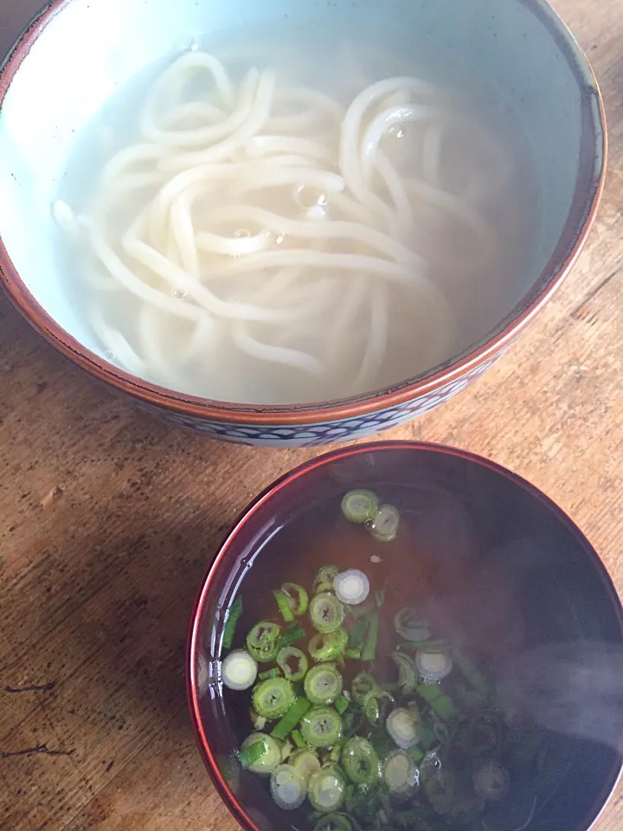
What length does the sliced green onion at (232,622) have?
15 millimeters
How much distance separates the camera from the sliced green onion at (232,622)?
278 millimeters
